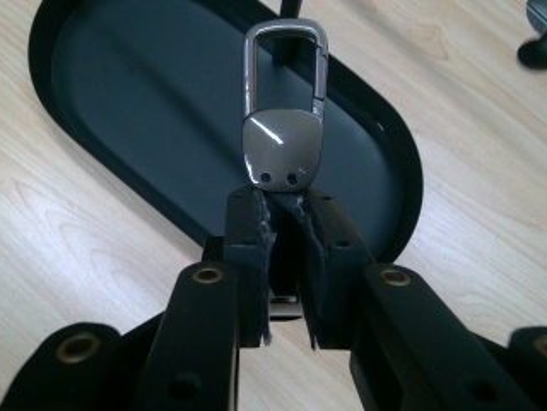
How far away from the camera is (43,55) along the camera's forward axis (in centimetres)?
25.8

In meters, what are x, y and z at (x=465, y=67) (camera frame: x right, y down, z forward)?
(0.148, -0.107, 0.297)

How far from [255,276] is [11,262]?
25.0cm

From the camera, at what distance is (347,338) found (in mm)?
84

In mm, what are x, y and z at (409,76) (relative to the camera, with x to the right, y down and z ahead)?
(104, -99, 292)

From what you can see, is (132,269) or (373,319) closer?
(373,319)

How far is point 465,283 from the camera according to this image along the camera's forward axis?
10.87 inches

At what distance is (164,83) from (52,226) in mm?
133

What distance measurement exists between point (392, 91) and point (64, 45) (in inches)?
9.87

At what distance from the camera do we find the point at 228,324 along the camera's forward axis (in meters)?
0.061

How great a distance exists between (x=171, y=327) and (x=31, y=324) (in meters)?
0.249

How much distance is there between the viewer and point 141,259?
0.258 metres

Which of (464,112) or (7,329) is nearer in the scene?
(7,329)

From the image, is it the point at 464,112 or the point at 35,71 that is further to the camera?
the point at 464,112

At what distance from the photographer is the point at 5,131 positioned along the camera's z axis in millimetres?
259

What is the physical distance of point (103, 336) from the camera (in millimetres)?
60

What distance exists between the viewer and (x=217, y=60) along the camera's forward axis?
0.275m
